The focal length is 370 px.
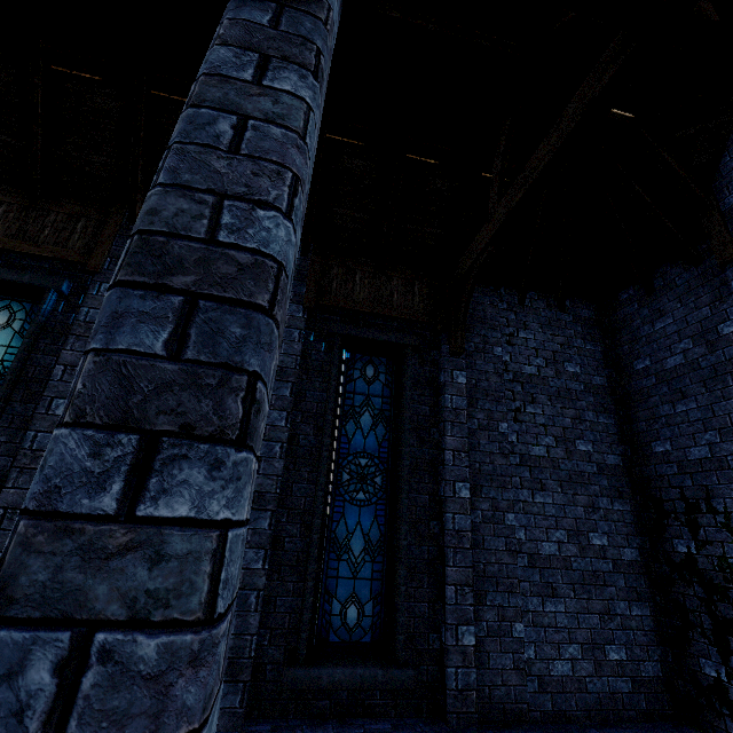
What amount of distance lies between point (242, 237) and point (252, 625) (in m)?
5.21

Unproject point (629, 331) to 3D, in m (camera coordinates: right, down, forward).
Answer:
(5.22, -0.69, 7.28)

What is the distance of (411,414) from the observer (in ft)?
21.2

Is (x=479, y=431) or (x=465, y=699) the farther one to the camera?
(x=479, y=431)

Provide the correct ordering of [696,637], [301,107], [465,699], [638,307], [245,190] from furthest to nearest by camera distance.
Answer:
[638,307] > [696,637] > [465,699] > [301,107] > [245,190]

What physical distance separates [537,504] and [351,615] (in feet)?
11.3

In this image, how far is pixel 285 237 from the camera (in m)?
1.29

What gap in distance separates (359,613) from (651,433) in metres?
5.84

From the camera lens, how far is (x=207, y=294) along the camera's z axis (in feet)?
3.59

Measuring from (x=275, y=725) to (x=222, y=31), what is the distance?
6.52 metres

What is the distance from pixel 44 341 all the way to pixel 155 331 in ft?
20.9

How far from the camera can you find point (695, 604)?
5.45 m

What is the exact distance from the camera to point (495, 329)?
23.9ft

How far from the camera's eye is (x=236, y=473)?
98 centimetres

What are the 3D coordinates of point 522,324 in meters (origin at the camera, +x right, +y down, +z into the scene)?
(3.18, -0.85, 7.45)

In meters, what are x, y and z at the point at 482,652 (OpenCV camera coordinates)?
(1.64, 4.03, 5.16)

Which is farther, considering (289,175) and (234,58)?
(234,58)

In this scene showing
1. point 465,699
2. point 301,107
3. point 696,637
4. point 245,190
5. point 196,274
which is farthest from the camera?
point 696,637

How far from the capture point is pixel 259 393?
43.1 inches

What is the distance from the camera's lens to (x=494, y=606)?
17.8ft

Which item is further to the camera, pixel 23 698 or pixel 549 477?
pixel 549 477

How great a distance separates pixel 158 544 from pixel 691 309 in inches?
318

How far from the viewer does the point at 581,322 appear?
7.80 m
